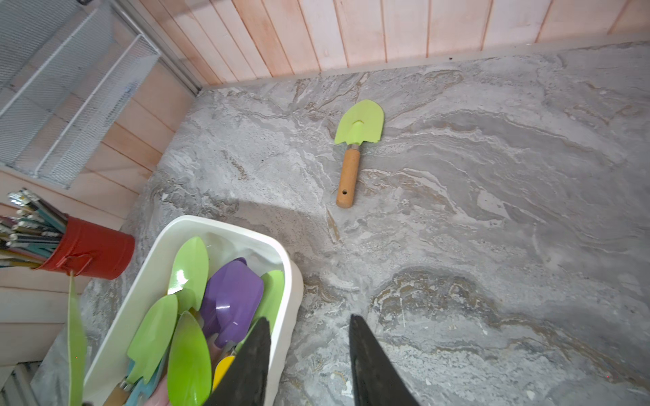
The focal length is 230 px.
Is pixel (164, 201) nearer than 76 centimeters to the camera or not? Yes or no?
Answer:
yes
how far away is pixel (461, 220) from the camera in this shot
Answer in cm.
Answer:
25.7
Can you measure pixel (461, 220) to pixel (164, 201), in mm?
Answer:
553
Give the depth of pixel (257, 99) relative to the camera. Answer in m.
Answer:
0.514
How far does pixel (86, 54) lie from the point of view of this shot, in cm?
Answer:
44.0
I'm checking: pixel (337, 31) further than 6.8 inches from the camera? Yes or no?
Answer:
yes
